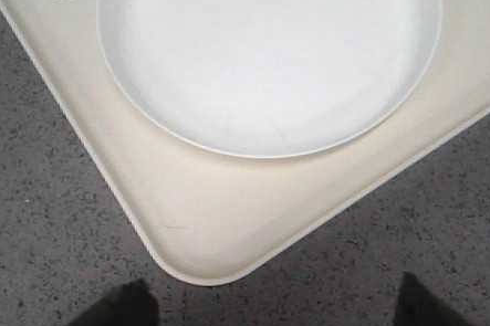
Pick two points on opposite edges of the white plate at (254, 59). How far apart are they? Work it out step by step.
Physical size ≈ 17.3 cm
Edges: (105, 59), (430, 59)
Size in pixels = 430 − 105 = 325 px
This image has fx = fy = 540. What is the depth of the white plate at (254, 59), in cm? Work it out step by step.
Distance = focal length × physical size / size in pixels = 540 × 17.3 / 325 = 28.7 cm
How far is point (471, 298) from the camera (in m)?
0.261
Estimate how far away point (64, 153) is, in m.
0.293
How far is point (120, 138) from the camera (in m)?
0.293
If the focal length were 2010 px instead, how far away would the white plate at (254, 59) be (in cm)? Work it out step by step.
Distance = focal length × physical size / size in pixels = 2010 × 17.3 / 325 = 107.0 cm
